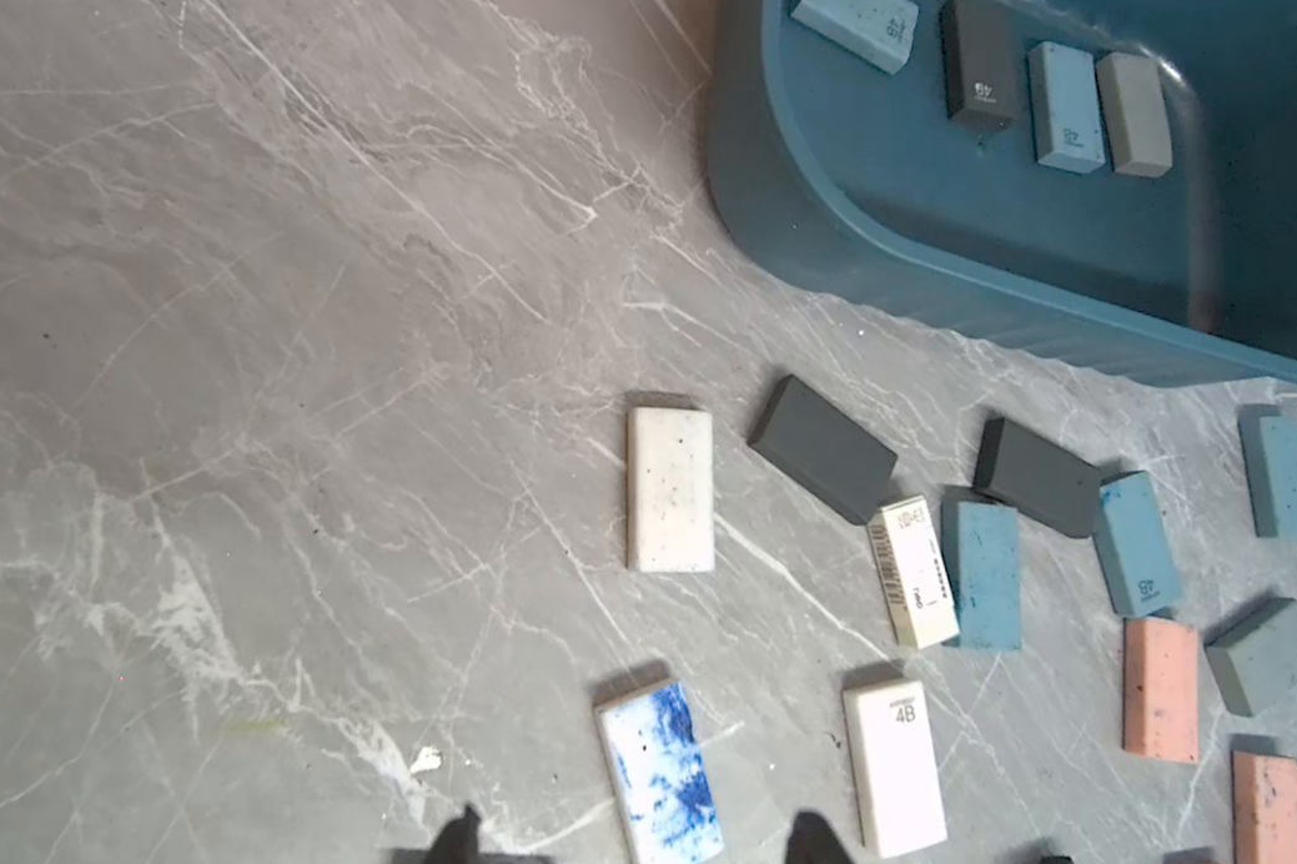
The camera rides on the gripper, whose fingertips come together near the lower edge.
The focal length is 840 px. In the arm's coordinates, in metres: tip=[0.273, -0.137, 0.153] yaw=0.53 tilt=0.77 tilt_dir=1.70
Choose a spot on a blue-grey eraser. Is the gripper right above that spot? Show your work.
Blue-grey eraser: pixel (1270, 433)
Where the gripper would land: (454, 710)
Error right in the picture ≈ 0.311 m
Error up in the picture ≈ 0.084 m
Picture right, in the arm's axes = (cos(yaw), sin(yaw)) = (cos(0.53), sin(0.53)) = (0.863, 0.506)
Picture up, in the arm's axes = (-sin(yaw), cos(yaw)) = (-0.506, 0.863)
Move = error right * picture right + error up * picture up = 0.311 * (0.863, 0.506) + 0.084 * (-0.506, 0.863) = (0.226, 0.230) m
Target = tip + move = (0.273, -0.137) + (0.226, 0.230) = (0.499, 0.093) m
Length of the move = sqrt(0.226^2 + 0.230^2) = 0.322 m
Lined up (within 0.02 m)? 0.322 >= 0.02, so no
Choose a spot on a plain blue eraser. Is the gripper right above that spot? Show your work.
Plain blue eraser: pixel (979, 527)
Where the gripper would land: (454, 710)
Error right in the picture ≈ 0.166 m
Error up in the picture ≈ 0.046 m
Picture right, in the arm's axes = (cos(yaw), sin(yaw)) = (cos(0.53), sin(0.53)) = (0.863, 0.506)
Picture up, in the arm's axes = (-sin(yaw), cos(yaw)) = (-0.506, 0.863)
Move = error right * picture right + error up * picture up = 0.166 * (0.863, 0.506) + 0.046 * (-0.506, 0.863) = (0.120, 0.124) m
Target = tip + move = (0.273, -0.137) + (0.120, 0.124) = (0.393, -0.013) m
Length of the move = sqrt(0.120^2 + 0.124^2) = 0.173 m
Lined up (within 0.02 m)? 0.173 >= 0.02, so no
